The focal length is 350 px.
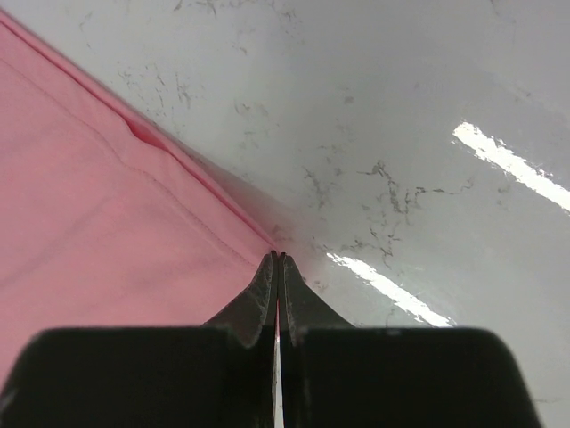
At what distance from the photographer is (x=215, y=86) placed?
15.5 cm

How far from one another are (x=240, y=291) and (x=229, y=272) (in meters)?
0.012

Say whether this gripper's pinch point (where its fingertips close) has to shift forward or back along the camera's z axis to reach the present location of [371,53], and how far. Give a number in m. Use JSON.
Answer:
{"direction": "back", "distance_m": 0.018}

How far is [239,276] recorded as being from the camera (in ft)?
0.607

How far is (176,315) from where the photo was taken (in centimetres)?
21.0

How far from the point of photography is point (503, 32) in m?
0.116

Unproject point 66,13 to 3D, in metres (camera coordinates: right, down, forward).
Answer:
(-0.106, -0.098, 0.169)

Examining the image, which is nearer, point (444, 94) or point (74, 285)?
point (444, 94)

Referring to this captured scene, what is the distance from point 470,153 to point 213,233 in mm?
123

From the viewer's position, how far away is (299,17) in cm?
13.5

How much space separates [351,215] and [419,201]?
29 mm

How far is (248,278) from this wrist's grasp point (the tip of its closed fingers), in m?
0.040

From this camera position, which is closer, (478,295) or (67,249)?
(478,295)

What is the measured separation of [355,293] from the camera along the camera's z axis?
0.165 m

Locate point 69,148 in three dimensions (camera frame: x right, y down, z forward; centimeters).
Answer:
(-12.1, -3.8, 19.6)

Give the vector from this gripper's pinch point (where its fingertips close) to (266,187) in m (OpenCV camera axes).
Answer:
(-0.006, -0.033, 0.014)

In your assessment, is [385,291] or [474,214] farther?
[385,291]

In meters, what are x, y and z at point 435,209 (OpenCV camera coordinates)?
(0.062, -0.002, 0.141)

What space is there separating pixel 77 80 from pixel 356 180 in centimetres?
15.2

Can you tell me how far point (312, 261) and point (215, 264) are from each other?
55 mm

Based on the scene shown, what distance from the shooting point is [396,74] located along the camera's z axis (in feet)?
0.428

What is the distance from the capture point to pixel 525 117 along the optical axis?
121mm

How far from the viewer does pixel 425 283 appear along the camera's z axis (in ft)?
0.499

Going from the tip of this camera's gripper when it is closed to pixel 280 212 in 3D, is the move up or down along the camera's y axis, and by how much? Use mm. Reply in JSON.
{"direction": "up", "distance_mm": 22}

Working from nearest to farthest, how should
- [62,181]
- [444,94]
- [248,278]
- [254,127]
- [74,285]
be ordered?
[444,94] → [254,127] → [248,278] → [62,181] → [74,285]

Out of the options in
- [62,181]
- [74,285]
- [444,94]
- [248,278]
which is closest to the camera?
[444,94]

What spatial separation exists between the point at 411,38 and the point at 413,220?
7.0cm
